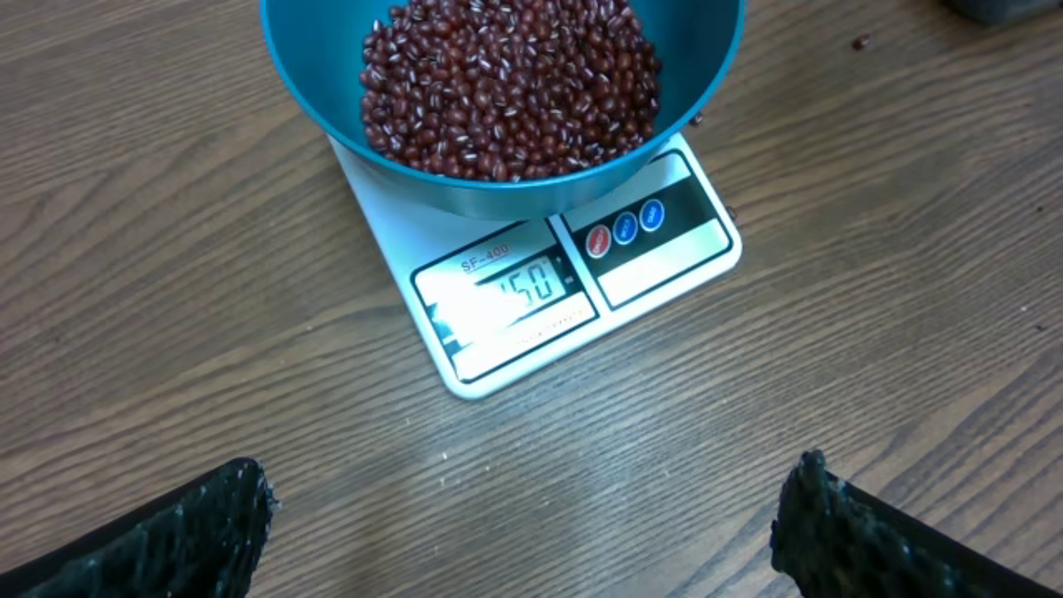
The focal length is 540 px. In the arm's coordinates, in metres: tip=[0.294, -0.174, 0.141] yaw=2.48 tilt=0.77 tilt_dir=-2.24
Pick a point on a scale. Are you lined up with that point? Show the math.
Scale: at (519, 289)
Where the gripper would land, going straight down: (524, 483)
Gap right in the image: about -0.004 m
Gap up in the image: about 0.082 m
Image right, in the arm's axes = (cos(yaw), sin(yaw)) = (cos(2.48), sin(2.48)) = (-0.789, 0.614)
Image up, in the arm's axes = (-sin(yaw), cos(yaw)) = (-0.614, -0.789)
Move = gap right * image right + gap up * image up = -0.004 * (-0.789, 0.614) + 0.082 * (-0.614, -0.789) = (-0.047, -0.067) m
Target = tip + move = (0.294, -0.174) + (-0.047, -0.067) = (0.247, -0.241) m
Length of the move = sqrt((-0.047)^2 + (-0.067)^2) = 0.082 m
Lined up (within 0.02 m)? 0.082 >= 0.02, so no
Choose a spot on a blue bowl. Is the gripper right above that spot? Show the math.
Blue bowl: at (316, 27)
Where the gripper would land, going straight down: (524, 483)
Gap right in the image: about -0.086 m
Gap up in the image: about 0.171 m
Image right, in the arm's axes = (cos(yaw), sin(yaw)) = (cos(2.48), sin(2.48)) = (-0.789, 0.614)
Image up, in the arm's axes = (-sin(yaw), cos(yaw)) = (-0.614, -0.789)
Move = gap right * image right + gap up * image up = -0.086 * (-0.789, 0.614) + 0.171 * (-0.614, -0.789) = (-0.037, -0.188) m
Target = tip + move = (0.294, -0.174) + (-0.037, -0.188) = (0.257, -0.362) m
Length of the move = sqrt((-0.037)^2 + (-0.188)^2) = 0.192 m
Lined up (within 0.02 m)? 0.192 >= 0.02, so no
